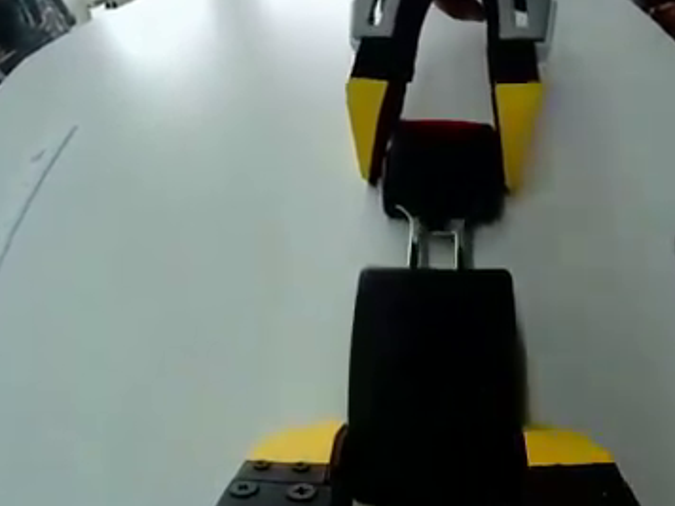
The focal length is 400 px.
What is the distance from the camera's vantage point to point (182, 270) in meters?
0.182

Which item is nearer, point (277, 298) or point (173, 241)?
point (277, 298)

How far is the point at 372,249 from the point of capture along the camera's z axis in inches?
6.63

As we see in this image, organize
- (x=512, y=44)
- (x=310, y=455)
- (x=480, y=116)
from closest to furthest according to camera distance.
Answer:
(x=310, y=455) → (x=512, y=44) → (x=480, y=116)

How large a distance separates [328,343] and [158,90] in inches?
10.75

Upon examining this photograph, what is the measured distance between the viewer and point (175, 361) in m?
0.156

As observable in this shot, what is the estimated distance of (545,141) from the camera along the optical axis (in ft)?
0.610

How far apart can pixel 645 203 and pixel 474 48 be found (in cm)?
16.9

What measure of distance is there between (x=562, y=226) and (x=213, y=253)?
15.9 cm

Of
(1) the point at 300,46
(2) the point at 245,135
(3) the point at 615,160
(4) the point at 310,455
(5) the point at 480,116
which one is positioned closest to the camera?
(4) the point at 310,455

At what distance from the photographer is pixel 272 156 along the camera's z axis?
214mm

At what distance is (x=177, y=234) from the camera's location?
0.644ft

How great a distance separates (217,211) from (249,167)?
3.2 centimetres

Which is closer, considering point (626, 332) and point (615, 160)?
point (626, 332)

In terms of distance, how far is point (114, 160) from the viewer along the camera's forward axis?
251mm

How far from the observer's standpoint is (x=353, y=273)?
163mm

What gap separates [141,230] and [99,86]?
26.1 centimetres

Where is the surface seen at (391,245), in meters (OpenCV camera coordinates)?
(0.023, -0.003, 0.167)

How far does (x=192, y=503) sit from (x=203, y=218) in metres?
0.132

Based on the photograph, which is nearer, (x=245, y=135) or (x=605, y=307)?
(x=605, y=307)

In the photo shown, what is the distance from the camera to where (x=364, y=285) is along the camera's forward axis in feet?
0.384

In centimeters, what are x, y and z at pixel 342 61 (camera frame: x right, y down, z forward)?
(-0.1, -13.5, 26.3)

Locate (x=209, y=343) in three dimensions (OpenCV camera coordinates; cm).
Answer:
(-5.4, 3.7, 15.8)
